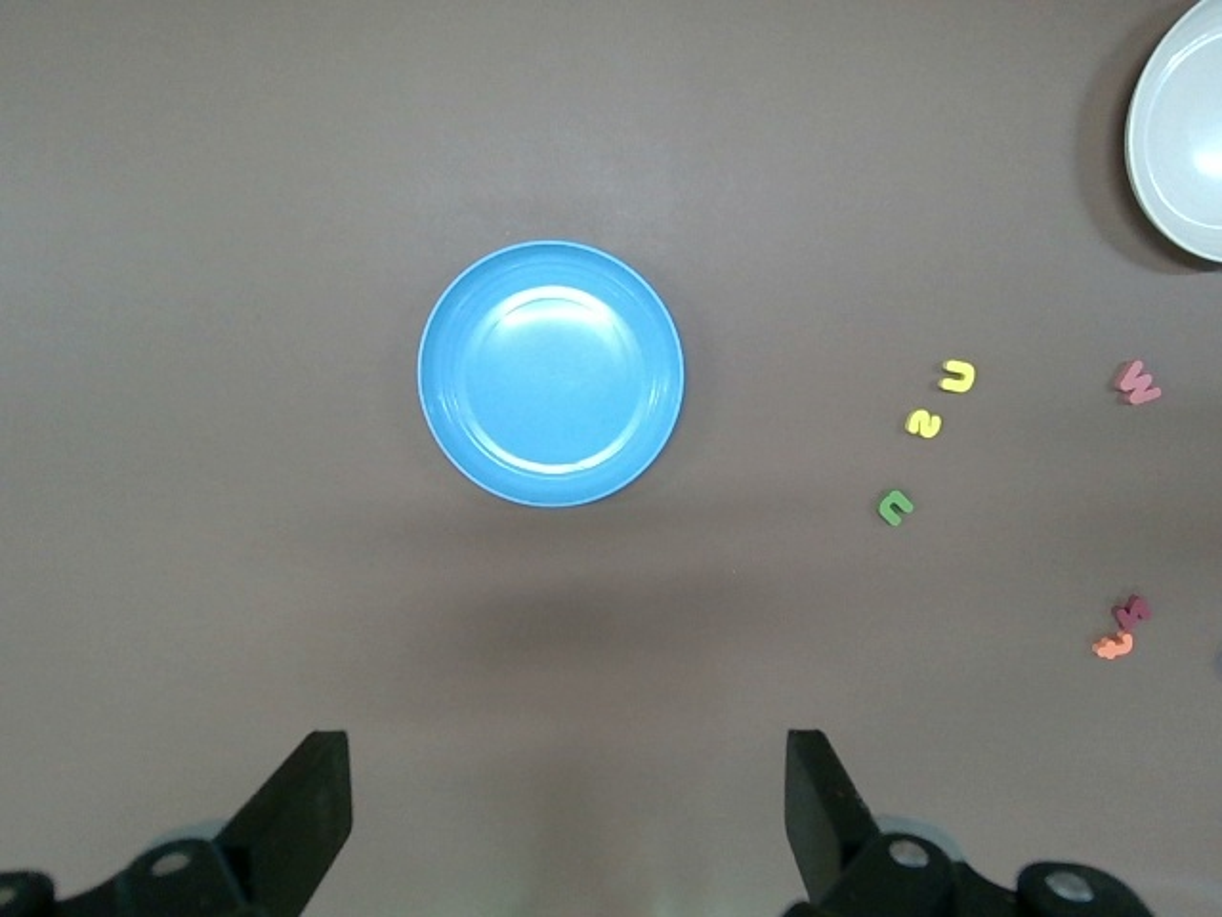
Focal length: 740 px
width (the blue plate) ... 196 mm
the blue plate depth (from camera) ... 563 mm
